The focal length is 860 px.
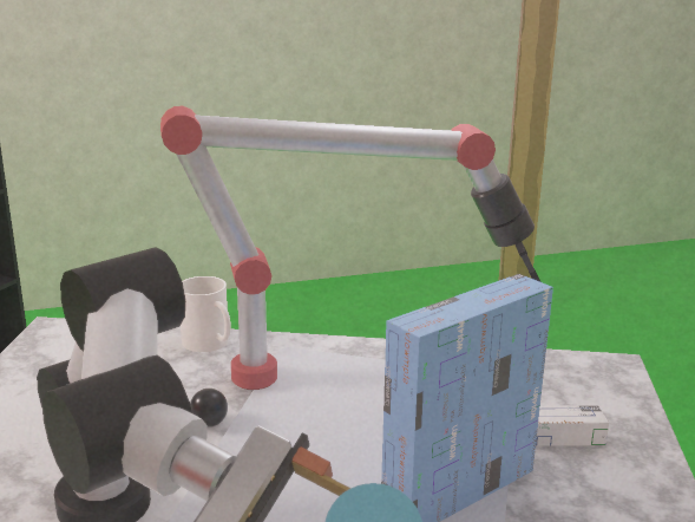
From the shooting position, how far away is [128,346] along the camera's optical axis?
2.496 ft

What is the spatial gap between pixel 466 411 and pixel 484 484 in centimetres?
13.1

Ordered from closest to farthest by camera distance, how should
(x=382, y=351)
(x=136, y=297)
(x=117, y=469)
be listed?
(x=117, y=469) < (x=136, y=297) < (x=382, y=351)

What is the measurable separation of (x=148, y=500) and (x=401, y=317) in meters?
0.403

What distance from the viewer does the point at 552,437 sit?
47.93 inches

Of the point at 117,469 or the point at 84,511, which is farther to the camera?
the point at 84,511

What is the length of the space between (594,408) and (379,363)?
0.354 meters

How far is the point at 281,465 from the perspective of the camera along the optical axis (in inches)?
26.89

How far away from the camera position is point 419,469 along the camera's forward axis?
1.005m

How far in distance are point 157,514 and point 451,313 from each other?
44.8 centimetres

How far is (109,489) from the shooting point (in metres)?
1.032

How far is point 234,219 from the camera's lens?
1.251 metres

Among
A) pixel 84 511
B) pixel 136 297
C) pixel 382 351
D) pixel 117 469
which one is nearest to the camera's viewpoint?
pixel 117 469

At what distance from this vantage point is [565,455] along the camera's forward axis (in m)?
1.208

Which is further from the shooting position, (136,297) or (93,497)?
(93,497)

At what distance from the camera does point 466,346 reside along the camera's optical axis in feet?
3.253

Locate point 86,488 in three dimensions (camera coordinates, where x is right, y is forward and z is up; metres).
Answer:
(-0.211, 0.681, -0.185)

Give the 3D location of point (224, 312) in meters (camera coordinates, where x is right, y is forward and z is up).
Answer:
(-0.205, 1.423, -0.086)

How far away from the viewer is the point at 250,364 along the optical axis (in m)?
1.343

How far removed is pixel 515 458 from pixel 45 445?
65.2 centimetres

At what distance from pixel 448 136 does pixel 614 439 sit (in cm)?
49.6

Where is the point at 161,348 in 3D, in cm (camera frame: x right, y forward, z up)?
(-32.5, 147.3, -15.3)
